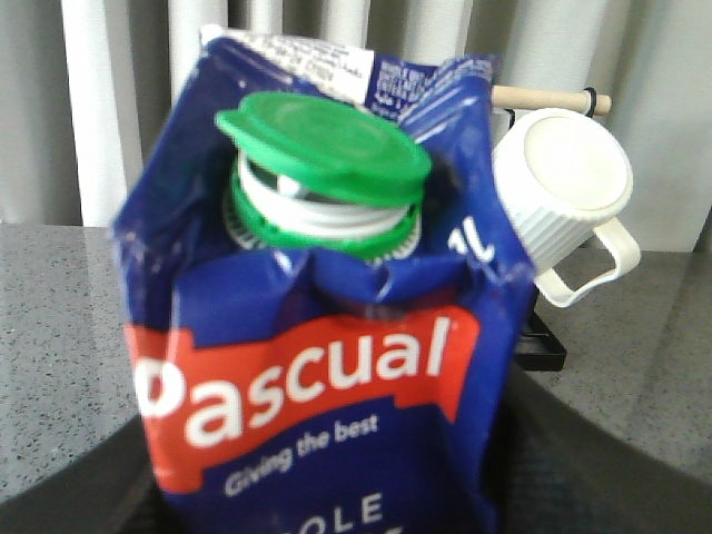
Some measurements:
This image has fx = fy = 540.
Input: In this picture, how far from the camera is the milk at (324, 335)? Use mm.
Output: 68
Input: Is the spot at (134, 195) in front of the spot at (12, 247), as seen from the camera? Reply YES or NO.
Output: YES
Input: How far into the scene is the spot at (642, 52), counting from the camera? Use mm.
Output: 513
